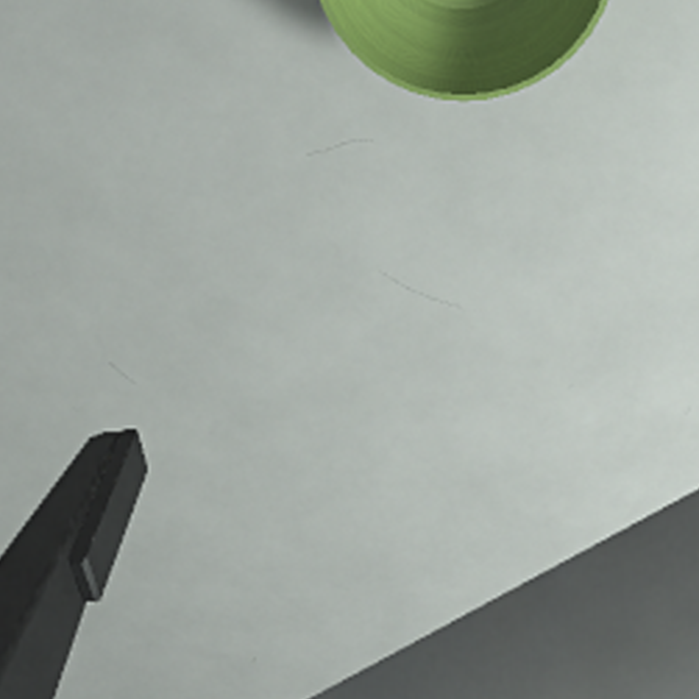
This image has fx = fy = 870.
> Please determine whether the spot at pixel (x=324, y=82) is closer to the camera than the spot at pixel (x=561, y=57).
No
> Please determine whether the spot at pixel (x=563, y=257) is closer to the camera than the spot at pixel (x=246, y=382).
Yes
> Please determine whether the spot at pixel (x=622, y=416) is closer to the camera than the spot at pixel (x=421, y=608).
Yes
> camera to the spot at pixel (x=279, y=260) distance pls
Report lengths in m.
0.480m
